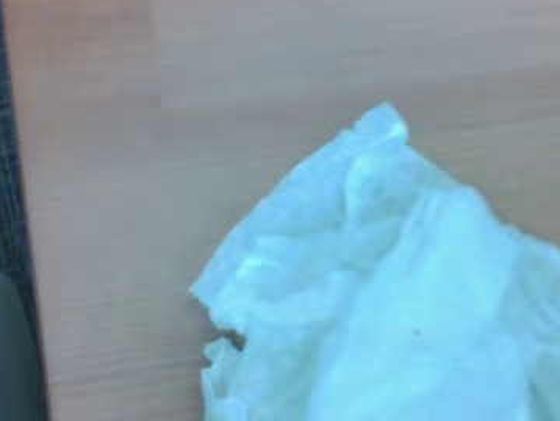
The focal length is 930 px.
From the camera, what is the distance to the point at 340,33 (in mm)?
277

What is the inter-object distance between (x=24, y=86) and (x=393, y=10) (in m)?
0.107

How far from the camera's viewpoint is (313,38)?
277 mm

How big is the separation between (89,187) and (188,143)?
0.029m

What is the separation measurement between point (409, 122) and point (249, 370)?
8.7 cm

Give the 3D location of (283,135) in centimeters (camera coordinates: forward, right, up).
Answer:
(27.1, 0.1, 2.2)

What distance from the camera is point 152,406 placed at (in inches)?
10.21

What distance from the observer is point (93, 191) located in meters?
0.267

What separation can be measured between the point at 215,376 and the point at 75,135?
79 millimetres

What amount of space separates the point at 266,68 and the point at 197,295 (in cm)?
7.0

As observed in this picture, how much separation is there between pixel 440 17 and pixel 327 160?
0.063m

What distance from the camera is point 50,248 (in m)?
0.264

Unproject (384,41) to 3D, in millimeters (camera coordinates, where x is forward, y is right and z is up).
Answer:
(277, 31, 50)

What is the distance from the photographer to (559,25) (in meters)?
0.281

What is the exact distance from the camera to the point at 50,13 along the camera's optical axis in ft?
0.907

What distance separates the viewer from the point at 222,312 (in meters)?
0.246

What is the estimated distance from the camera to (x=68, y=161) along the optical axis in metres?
0.268

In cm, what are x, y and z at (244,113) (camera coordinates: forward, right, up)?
(27.2, -1.0, 2.8)
